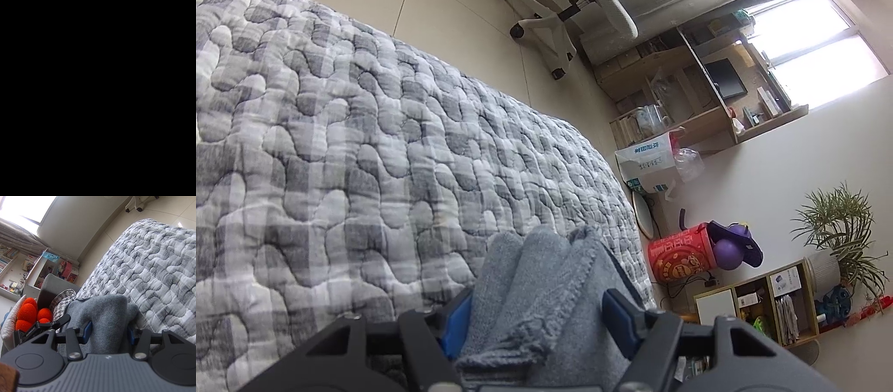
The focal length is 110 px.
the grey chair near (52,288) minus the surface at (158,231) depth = 51.4 cm
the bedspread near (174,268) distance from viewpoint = 11.6 cm
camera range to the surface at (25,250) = 160.3 cm
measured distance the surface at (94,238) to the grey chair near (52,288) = 149.2 cm
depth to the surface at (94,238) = 181.6 cm
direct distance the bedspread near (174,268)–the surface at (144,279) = 4.9 cm
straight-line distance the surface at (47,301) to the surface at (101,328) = 67.3 cm
